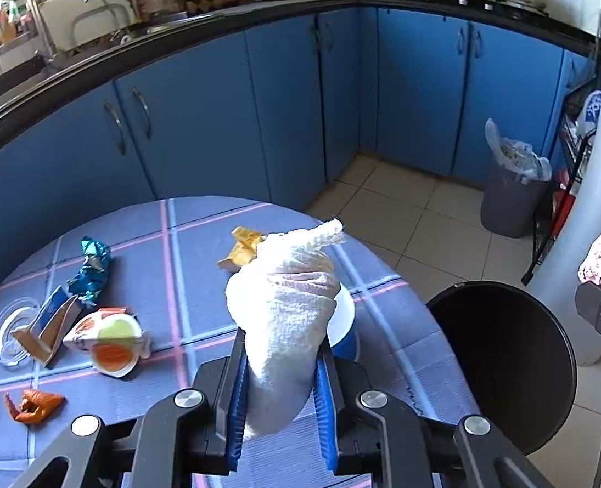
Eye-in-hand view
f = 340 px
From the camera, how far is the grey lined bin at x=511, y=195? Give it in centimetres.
105.9 centimeters
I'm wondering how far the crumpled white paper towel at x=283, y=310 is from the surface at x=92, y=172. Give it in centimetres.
57.2 centimeters
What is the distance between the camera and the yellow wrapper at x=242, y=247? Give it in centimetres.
33.4 centimeters
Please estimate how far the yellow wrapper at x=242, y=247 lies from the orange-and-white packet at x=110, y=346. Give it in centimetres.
15.9 centimeters
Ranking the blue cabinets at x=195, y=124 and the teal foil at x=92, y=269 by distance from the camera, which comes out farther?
the blue cabinets
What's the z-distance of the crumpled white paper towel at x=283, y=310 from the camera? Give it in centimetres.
10.1 centimeters
